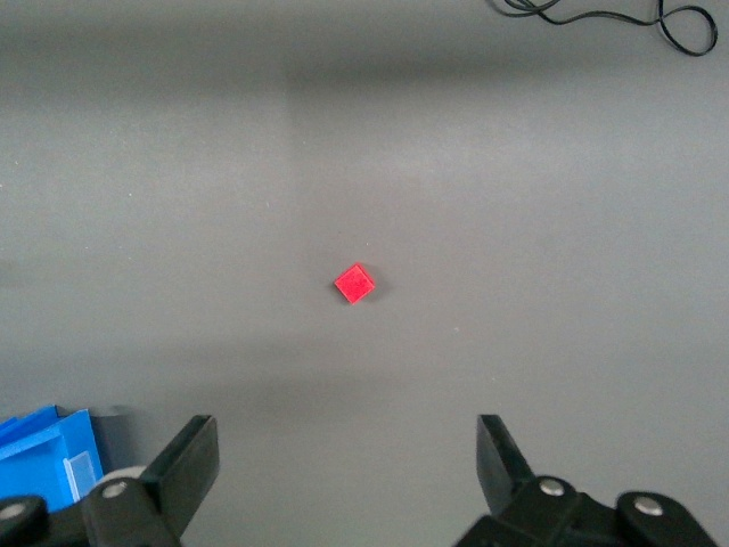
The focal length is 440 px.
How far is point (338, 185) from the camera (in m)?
0.563
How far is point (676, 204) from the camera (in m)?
0.563
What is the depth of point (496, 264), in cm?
57.5
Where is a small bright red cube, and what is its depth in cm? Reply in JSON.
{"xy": [355, 284], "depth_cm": 56.8}
